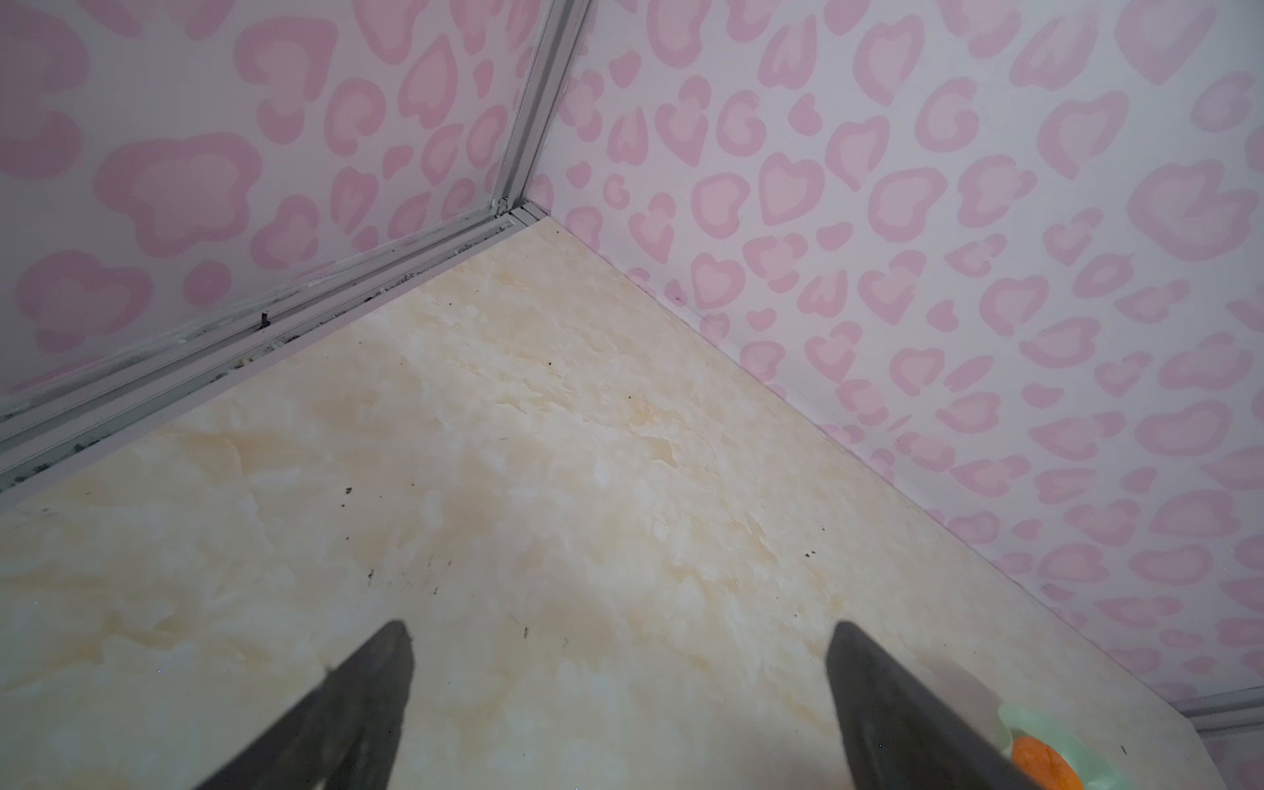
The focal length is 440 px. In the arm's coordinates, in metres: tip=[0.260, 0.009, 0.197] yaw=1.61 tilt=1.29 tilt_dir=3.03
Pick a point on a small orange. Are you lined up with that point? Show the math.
Small orange: pixel (1042, 763)
Going straight down, the gripper lands at: (422, 773)
Offset right in the image ≈ 0.425 m
Offset up in the image ≈ 0.017 m
Image right, in the arm's axes = (cos(yaw), sin(yaw)) = (cos(1.61), sin(1.61)) = (-0.039, 0.999)
Image up, in the arm's axes = (-sin(yaw), cos(yaw)) = (-0.999, -0.039)
Move = offset right * image right + offset up * image up = 0.425 * (-0.039, 0.999) + 0.017 * (-0.999, -0.039) = (-0.034, 0.424) m
New position = tip + move = (0.260, 0.009) + (-0.034, 0.424) = (0.226, 0.433) m
Distance to move = sqrt((-0.034)^2 + 0.424^2) = 0.425 m
Lined up (within 0.02 m)? 0.425 >= 0.02, so no
